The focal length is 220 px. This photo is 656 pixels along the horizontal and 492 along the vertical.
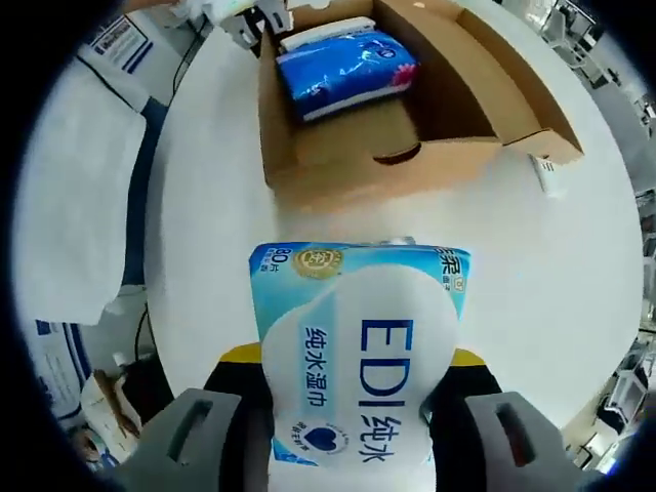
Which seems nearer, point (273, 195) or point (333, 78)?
point (333, 78)

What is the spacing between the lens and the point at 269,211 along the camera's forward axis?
224mm

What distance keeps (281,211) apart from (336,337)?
0.180 meters

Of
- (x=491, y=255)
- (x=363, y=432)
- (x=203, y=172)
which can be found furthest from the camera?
(x=203, y=172)

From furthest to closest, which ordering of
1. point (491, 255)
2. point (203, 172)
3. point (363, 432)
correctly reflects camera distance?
point (203, 172)
point (491, 255)
point (363, 432)

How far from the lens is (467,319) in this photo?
197mm

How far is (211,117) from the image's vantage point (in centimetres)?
25.0

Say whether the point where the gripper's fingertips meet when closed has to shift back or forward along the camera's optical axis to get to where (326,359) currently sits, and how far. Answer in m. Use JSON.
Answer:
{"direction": "back", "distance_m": 0.057}

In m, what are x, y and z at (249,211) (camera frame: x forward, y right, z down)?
(0.226, -0.105, -0.044)

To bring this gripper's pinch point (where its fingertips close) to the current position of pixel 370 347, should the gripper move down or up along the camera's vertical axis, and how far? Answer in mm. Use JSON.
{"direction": "up", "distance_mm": 22}

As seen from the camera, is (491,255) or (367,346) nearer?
(367,346)

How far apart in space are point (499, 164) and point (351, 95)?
20.5cm

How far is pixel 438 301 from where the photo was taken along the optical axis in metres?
0.068

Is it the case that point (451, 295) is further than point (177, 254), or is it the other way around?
point (177, 254)

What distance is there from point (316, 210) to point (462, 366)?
191mm

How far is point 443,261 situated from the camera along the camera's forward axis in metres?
0.072

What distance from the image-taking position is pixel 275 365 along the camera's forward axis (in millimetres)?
72

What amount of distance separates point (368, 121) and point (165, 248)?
0.323 metres

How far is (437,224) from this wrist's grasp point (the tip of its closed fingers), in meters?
0.146

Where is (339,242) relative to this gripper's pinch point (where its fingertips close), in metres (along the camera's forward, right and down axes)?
(0.087, -0.014, -0.064)

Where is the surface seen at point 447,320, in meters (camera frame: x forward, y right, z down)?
(0.067, 0.037, 0.025)

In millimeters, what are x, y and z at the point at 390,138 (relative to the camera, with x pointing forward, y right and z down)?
(217, 54, -127)

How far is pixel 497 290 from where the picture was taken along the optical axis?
19.7cm

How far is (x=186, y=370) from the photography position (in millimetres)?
215

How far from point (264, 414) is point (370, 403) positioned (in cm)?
4.3

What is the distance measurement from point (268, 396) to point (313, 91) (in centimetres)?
24.9

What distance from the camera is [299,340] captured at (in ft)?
0.240
